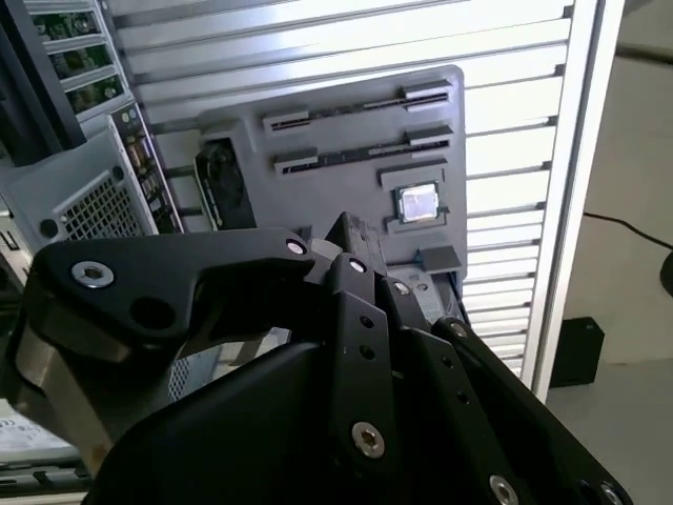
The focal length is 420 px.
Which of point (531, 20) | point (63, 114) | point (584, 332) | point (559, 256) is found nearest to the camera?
point (63, 114)

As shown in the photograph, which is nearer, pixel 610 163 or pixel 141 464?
pixel 141 464

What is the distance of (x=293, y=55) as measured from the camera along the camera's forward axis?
31.9 centimetres

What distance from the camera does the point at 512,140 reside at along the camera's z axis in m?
0.354

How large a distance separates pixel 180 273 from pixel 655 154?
4.827ft

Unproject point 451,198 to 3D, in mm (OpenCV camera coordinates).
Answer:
(105, -48, 374)

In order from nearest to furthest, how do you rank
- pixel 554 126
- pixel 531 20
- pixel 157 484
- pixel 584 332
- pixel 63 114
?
1. pixel 157 484
2. pixel 63 114
3. pixel 531 20
4. pixel 554 126
5. pixel 584 332

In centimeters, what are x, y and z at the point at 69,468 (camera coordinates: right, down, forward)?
(-21.2, 17.3, 32.9)

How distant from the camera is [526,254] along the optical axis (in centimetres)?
41.4

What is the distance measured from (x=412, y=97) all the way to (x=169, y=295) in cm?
27.9

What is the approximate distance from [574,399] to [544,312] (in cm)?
137.2

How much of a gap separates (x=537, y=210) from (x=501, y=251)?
0.052 m

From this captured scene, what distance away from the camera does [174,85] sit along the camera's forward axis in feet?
1.080

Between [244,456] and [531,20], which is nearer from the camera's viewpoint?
[244,456]

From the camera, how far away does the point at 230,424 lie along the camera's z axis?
0.063 metres

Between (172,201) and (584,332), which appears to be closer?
(172,201)

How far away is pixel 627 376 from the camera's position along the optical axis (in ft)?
5.207

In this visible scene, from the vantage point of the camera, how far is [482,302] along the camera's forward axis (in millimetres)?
447

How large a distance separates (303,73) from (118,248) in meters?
0.285

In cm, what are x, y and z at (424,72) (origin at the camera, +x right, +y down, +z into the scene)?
(6.9, -13.9, 32.0)

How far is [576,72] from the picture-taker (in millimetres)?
326

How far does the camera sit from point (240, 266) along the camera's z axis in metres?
0.092

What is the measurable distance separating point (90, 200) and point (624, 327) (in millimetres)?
1764
